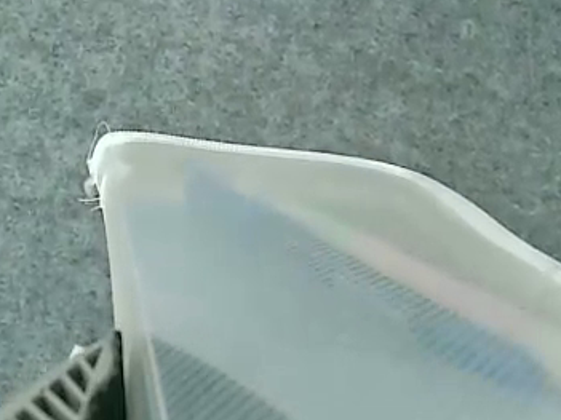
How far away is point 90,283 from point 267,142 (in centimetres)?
8.1

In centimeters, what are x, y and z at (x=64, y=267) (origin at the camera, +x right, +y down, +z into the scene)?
(-7.3, 1.9, 23.9)

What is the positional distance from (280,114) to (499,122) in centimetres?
8.1

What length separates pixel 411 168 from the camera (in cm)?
27.0

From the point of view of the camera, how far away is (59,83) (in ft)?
0.841

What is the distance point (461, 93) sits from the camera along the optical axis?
0.281m

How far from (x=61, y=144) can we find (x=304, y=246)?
0.092 m

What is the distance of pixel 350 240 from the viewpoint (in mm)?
251

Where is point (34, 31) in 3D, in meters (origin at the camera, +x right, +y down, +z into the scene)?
(-0.089, -0.064, 0.260)

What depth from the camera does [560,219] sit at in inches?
10.77

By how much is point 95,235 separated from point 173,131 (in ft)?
0.154

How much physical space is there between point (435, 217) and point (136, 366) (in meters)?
0.157

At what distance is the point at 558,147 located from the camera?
28.1 cm

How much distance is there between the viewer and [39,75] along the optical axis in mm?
256

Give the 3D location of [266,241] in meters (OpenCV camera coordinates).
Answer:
(-0.005, 0.010, 0.237)

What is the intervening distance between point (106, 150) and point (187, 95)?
1.45 inches

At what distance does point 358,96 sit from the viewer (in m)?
0.274

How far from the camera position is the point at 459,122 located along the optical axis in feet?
0.912
